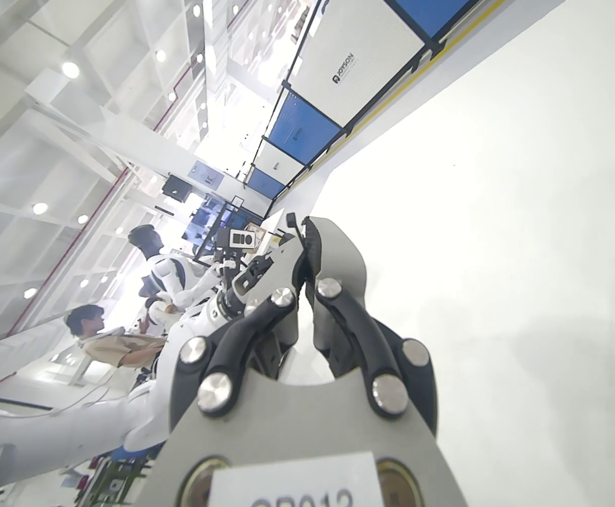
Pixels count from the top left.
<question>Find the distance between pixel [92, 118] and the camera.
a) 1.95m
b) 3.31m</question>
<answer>b</answer>
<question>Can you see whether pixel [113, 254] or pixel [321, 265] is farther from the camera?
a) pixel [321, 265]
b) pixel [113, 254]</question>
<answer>b</answer>
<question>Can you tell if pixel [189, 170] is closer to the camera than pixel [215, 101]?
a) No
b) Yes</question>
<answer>b</answer>
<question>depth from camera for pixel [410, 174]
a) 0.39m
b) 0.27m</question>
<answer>a</answer>
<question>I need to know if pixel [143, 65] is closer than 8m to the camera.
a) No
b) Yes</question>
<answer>b</answer>
